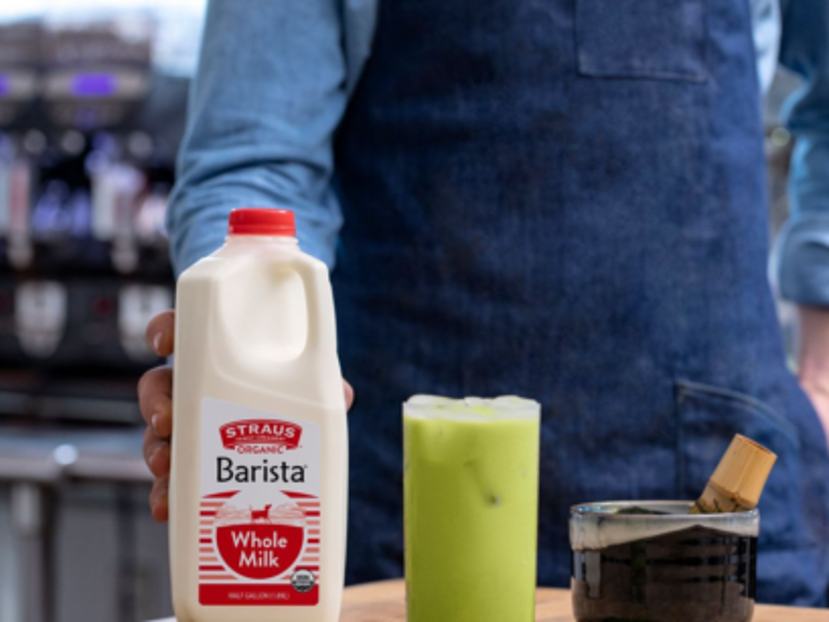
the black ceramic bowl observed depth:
129 centimeters
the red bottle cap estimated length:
4 centimeters
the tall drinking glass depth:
119 centimeters
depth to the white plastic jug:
129 centimeters
